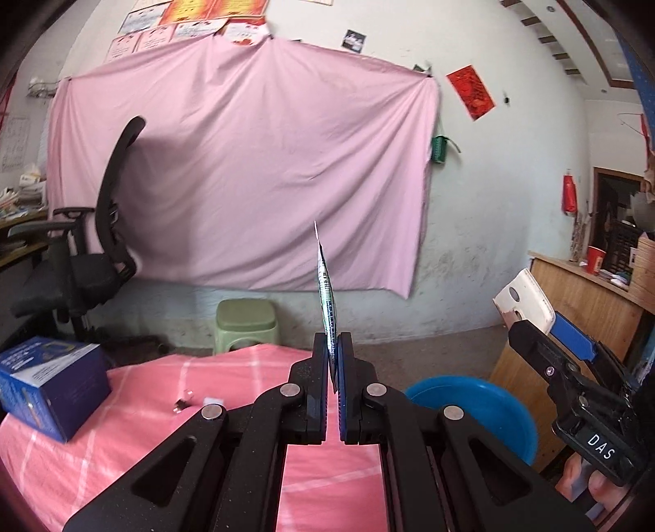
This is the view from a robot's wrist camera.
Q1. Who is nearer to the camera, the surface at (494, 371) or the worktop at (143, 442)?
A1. The worktop at (143, 442) is the nearer one.

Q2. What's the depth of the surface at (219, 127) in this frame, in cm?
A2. The surface at (219, 127) sits about 78.2 centimetres away.

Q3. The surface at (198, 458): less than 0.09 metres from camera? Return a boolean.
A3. True

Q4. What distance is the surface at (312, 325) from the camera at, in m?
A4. Looks like 1.196 metres.

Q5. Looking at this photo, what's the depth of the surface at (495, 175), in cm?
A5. 121.4 centimetres or so.

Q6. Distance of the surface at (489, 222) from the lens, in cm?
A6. The camera is 130.6 centimetres from the surface at (489, 222).

